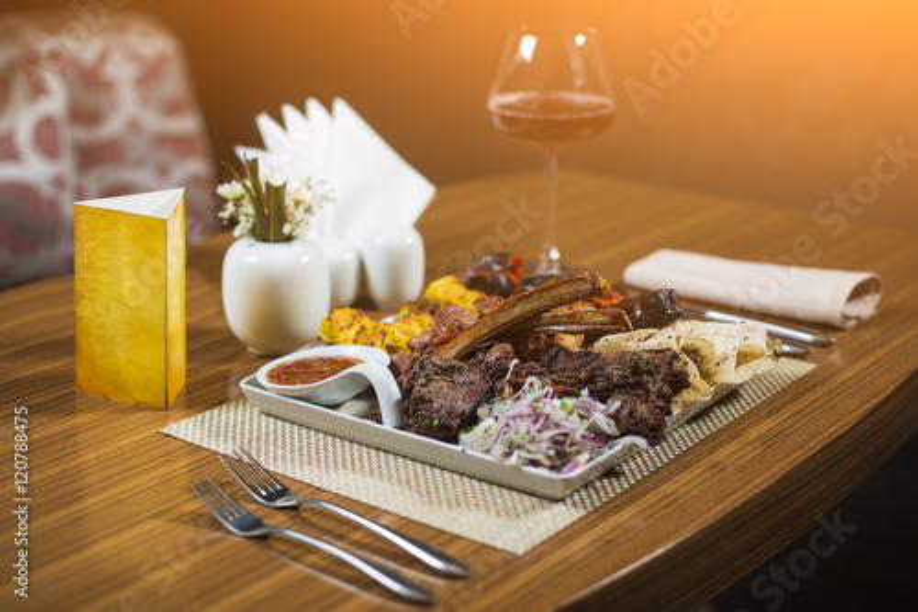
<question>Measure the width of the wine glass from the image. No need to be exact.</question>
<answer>11 cm</answer>
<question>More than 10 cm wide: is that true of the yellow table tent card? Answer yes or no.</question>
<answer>No</answer>
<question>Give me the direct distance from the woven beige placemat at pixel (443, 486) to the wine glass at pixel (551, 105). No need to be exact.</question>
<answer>52 cm</answer>
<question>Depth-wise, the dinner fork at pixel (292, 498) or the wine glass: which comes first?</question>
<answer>The dinner fork</answer>
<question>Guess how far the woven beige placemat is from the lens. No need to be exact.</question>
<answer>101 cm</answer>
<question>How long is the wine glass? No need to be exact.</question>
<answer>22 cm</answer>
